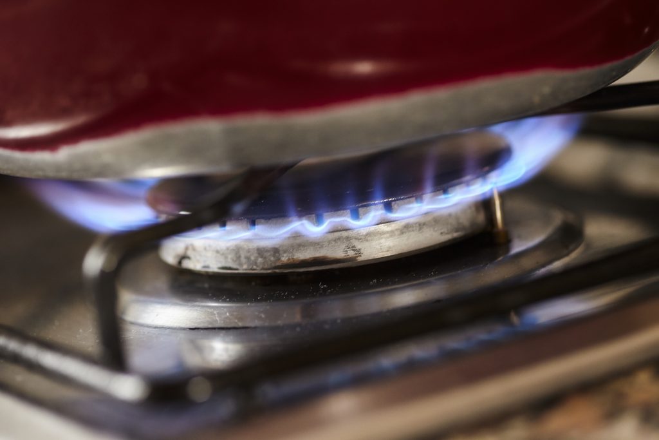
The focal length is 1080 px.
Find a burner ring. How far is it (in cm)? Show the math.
Pixel: (345, 286)
Opposite edges: (120, 312), (578, 243)
Span in the image = √((578 - 120)² + (312 - 243)²) = 463 px
Physical span ≈ 10.0 cm
Distance = focal length · physical span / span in the image = 1080 · 10.0 / 463 = 23.3 cm
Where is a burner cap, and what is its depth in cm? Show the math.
Pixel: (341, 210)
Opposite edges: (162, 247), (507, 158)
Span in the image = √((507 - 162)² + (247 - 158)²) = 356 px
Physical span ≈ 7.8 cm
Distance = focal length · physical span / span in the image = 1080 · 7.8 / 356 = 23.7 cm
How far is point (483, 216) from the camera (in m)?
0.247
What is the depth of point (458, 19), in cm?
18.9
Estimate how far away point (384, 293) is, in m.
0.222
